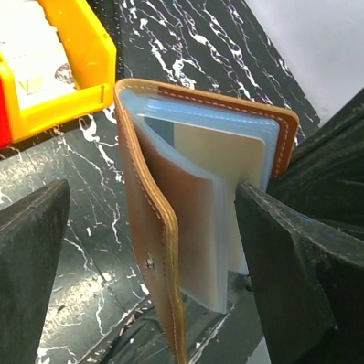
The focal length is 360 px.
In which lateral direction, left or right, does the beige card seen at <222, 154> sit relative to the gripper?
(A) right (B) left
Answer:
A
